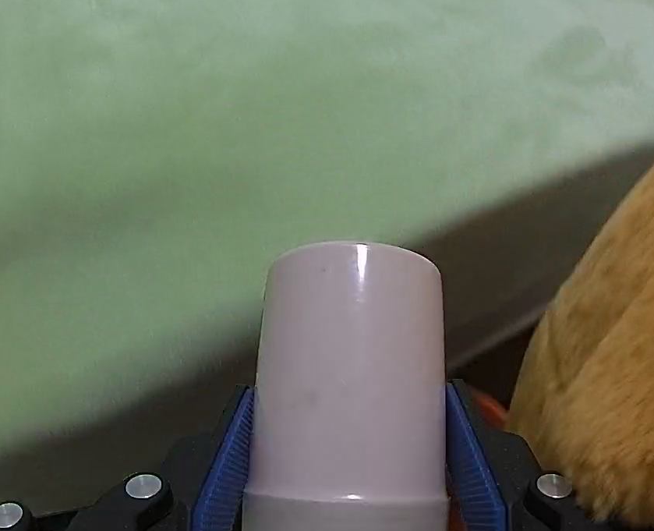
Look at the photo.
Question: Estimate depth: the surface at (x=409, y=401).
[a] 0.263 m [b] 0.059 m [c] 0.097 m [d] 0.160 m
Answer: c

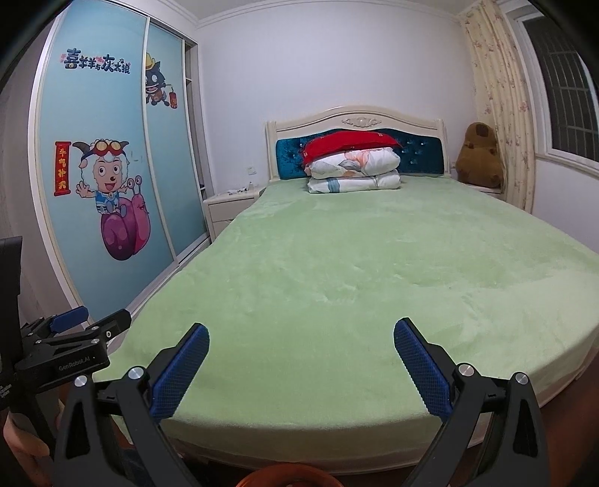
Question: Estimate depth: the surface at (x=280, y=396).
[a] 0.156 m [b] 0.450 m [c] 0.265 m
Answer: c

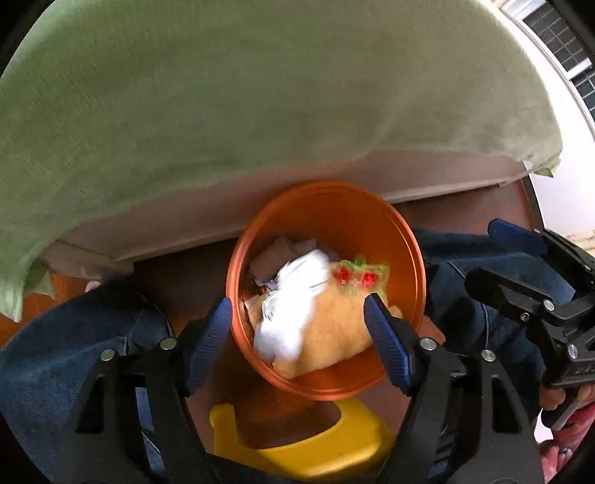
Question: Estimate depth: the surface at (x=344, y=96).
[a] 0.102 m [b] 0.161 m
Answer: a

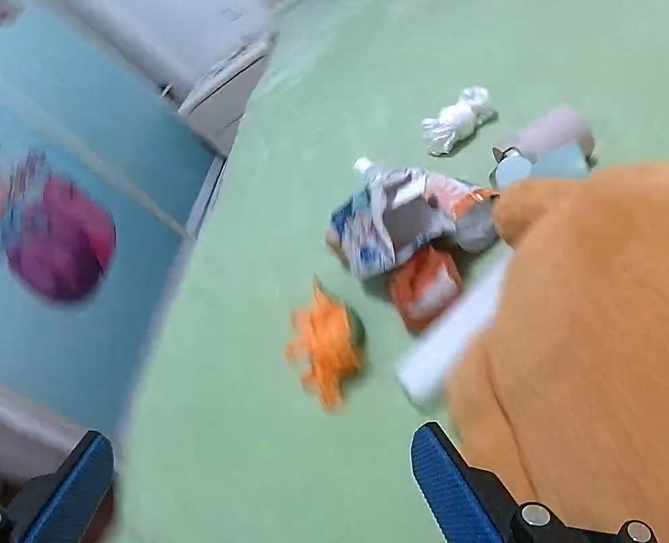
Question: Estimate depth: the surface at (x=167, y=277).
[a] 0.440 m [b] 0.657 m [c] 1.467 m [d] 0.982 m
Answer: c

